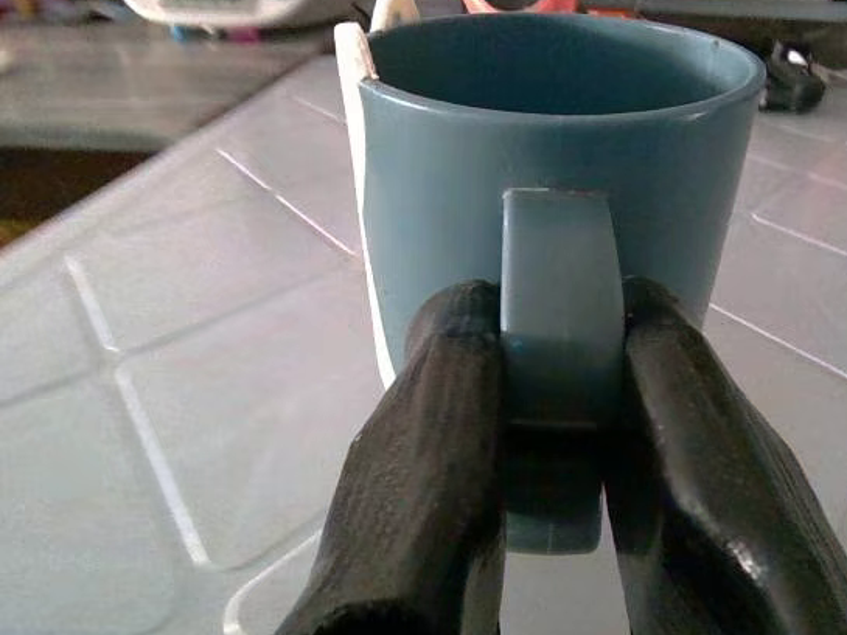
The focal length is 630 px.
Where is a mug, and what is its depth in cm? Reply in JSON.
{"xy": [550, 157], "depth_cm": 8.8}
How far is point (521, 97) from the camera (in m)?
0.170
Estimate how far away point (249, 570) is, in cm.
14.9
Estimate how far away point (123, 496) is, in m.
0.166
